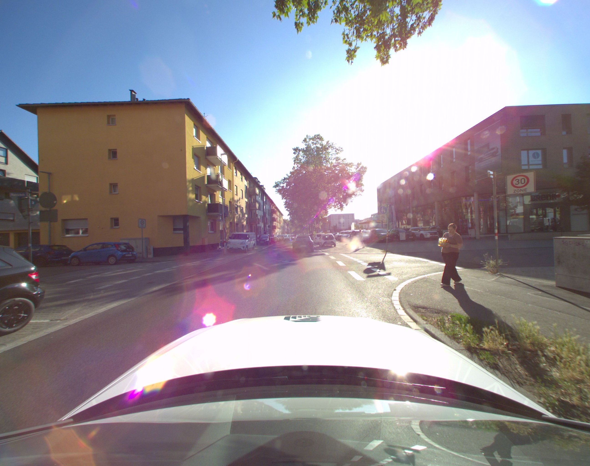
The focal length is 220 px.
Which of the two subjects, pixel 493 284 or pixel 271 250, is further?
pixel 271 250

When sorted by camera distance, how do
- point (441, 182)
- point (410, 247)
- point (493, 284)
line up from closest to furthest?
point (493, 284) < point (410, 247) < point (441, 182)

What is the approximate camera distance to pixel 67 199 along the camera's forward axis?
1820 centimetres

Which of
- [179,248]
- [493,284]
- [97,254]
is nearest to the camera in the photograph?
[493,284]

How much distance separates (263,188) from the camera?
60767mm

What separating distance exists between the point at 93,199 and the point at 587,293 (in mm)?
26788

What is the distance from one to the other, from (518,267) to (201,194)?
71.7 feet

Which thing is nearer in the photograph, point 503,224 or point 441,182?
point 503,224

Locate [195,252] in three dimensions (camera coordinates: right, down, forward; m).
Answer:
(-9.34, 1.85, 19.89)

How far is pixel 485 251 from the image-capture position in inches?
521

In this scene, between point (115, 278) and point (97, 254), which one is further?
point (97, 254)

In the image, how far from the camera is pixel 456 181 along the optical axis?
28.8 meters

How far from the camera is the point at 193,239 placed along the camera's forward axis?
20.0 m

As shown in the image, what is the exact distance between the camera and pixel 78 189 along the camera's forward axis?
18211 millimetres

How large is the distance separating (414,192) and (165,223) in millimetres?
38572

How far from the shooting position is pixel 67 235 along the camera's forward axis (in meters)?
18.5

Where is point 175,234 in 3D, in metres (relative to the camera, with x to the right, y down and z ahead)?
(-10.68, 0.24, 19.00)

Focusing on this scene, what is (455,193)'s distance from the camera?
2889 centimetres

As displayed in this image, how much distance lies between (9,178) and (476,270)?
46.4 metres

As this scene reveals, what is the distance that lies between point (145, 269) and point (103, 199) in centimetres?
1187

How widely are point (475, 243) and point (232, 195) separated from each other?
27822 millimetres

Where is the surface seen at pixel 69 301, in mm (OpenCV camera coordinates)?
(-6070, 1818, 5828)

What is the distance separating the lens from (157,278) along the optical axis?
8632 millimetres
